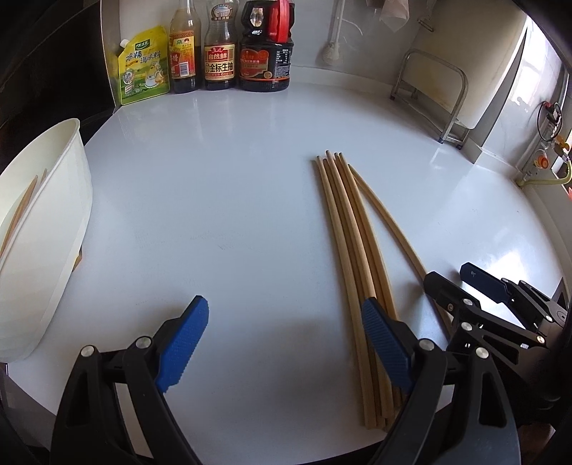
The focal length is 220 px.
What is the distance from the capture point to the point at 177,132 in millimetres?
241

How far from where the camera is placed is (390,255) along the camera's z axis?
0.537 ft

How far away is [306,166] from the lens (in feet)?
0.701

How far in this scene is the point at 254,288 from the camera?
139 mm

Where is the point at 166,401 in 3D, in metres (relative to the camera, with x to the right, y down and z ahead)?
(-0.070, 0.096, 0.089)

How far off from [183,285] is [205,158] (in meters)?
0.140

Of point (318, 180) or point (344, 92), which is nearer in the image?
point (318, 180)

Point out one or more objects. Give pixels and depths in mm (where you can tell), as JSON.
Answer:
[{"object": "white bin", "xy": [43, 233]}, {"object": "yellow pouch", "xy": [143, 70]}, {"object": "metal rack", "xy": [433, 97], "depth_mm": 309}, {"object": "white counter", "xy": [222, 200], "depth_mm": 178}]

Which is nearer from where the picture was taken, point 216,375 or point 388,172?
point 216,375

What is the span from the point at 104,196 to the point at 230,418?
23.1cm

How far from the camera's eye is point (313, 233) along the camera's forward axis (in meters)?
0.168

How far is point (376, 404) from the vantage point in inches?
3.79

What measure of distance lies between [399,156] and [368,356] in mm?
258

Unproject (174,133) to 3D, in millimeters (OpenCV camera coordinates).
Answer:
(-146, -141, 239)

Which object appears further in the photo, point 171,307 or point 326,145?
point 326,145

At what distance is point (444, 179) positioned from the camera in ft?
0.810

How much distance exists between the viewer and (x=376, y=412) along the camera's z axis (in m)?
0.094

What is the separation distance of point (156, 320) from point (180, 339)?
5.5 cm
